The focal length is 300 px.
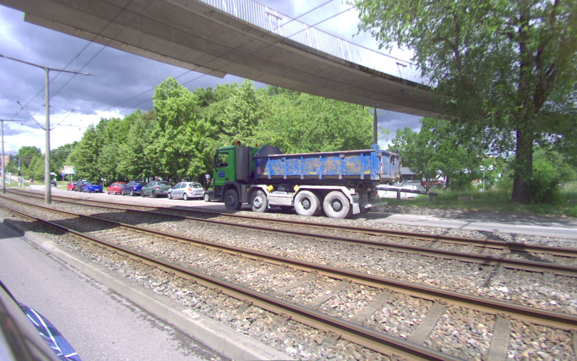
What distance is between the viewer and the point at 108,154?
152 ft

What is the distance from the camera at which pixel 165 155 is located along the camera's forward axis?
1212 inches

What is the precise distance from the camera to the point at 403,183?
38.2 feet

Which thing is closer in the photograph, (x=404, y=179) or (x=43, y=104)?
(x=404, y=179)

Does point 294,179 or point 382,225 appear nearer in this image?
point 382,225

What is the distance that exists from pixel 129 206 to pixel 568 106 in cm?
2231

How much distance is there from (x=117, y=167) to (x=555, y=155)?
51.2 metres

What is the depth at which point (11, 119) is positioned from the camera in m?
43.5

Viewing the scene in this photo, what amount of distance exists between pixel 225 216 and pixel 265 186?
7.47ft

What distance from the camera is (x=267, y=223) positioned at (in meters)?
10.3

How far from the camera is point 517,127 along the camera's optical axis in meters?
12.8

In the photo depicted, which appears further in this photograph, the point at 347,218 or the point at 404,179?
the point at 404,179

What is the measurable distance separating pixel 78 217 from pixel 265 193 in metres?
8.16

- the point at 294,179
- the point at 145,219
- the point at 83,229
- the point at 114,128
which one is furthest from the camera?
the point at 114,128

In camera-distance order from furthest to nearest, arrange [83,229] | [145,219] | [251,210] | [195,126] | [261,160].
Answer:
1. [195,126]
2. [261,160]
3. [251,210]
4. [145,219]
5. [83,229]

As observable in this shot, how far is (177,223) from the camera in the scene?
10.1 meters

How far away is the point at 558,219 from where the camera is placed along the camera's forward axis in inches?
432

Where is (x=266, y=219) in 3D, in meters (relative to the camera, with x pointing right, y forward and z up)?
(-0.63, 10.87, -1.41)

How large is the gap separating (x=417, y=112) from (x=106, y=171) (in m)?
44.8

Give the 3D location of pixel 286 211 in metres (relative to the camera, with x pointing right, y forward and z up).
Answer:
(0.11, 13.69, -1.42)

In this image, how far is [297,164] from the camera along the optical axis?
1207 cm

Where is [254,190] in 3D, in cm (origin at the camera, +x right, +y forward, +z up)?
(-132, 1343, -47)

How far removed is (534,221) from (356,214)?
21.2ft
